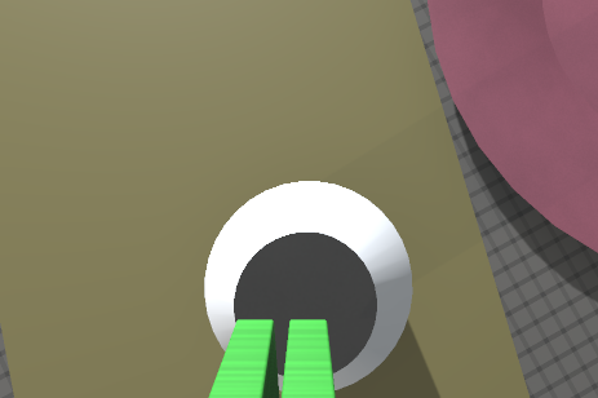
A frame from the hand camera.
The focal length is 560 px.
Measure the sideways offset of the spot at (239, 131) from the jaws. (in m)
left 0.035
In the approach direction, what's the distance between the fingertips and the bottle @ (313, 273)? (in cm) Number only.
2.3
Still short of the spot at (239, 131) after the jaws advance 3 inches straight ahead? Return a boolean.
True
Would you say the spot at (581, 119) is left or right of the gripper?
right
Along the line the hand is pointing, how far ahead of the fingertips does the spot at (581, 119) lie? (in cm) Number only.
15.9
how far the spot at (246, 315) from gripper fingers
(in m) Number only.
0.021
